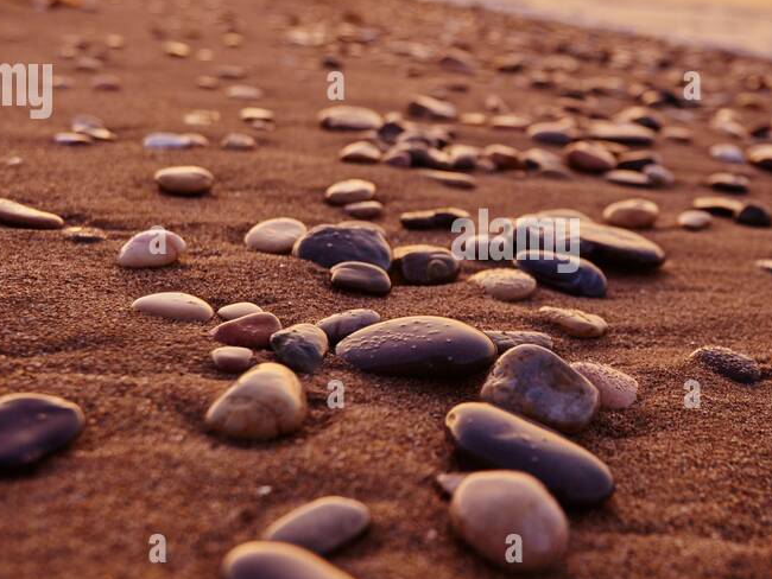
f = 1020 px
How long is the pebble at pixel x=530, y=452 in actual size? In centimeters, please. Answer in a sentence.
The estimated length of the pebble at pixel x=530, y=452 is 5cm.
